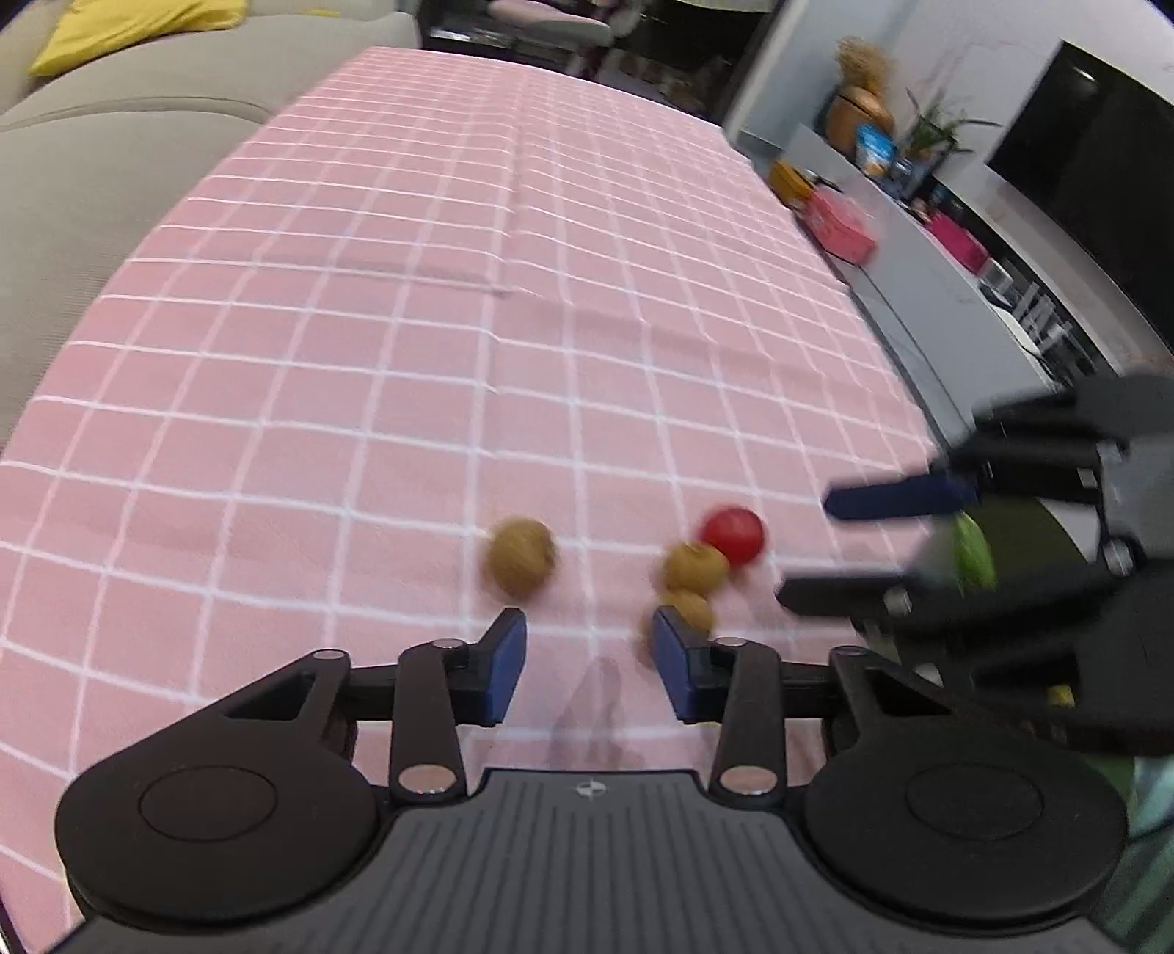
[request] Answer false or true: the red tomato at pixel x=735, y=531 is to the left of the small brown fruit at pixel x=523, y=555.
[reply] False
[request] To keep the red tomato at pixel x=735, y=531 from colliding with the small brown fruit at pixel x=523, y=555, which sideways direction in the image should it not be moved, left or right?
[reply] Left
